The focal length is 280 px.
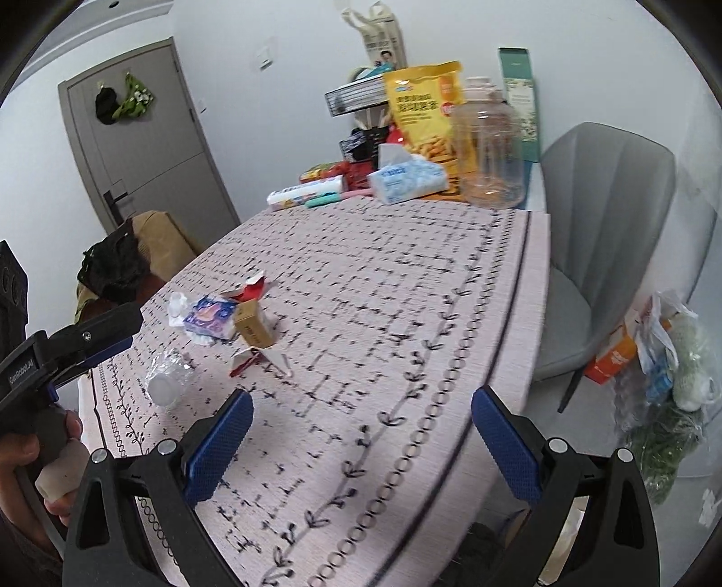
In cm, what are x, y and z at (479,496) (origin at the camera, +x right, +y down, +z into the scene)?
(7.6, 12.0, 13.7)

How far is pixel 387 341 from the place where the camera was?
0.830 ft

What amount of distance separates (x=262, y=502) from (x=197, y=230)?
6.271 feet

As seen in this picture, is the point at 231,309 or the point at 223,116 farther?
the point at 223,116

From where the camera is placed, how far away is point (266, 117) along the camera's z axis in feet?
3.536

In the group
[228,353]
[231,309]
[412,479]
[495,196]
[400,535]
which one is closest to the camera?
[400,535]

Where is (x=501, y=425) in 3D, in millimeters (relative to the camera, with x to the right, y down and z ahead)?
(49, 41, 83)

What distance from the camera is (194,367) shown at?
0.949 feet

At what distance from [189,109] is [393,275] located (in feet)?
6.523

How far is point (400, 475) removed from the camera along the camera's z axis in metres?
0.161

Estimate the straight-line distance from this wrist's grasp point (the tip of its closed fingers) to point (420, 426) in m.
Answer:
0.084

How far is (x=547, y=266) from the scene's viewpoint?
0.908ft

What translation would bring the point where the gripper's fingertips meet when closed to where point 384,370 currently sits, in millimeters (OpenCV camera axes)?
(19, 15, 101)

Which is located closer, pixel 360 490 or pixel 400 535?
pixel 400 535

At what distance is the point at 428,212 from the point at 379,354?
295 millimetres

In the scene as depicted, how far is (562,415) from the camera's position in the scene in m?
0.744

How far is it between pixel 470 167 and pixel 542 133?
495 millimetres

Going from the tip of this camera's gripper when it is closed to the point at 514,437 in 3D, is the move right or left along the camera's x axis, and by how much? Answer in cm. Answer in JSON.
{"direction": "right", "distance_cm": 4.8}

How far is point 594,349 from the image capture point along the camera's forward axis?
18.20 inches

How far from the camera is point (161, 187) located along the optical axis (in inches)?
50.70

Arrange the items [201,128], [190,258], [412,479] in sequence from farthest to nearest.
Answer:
1. [201,128]
2. [190,258]
3. [412,479]

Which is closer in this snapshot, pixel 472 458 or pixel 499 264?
pixel 472 458

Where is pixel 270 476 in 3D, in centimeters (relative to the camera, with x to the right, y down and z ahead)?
(-7.0, 12.8, 17.6)

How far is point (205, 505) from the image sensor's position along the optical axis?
0.158 m

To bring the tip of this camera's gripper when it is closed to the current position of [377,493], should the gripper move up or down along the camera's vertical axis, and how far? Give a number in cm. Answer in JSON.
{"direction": "down", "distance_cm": 8.5}

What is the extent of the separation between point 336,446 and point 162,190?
1.878 meters

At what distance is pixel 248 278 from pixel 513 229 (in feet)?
1.358
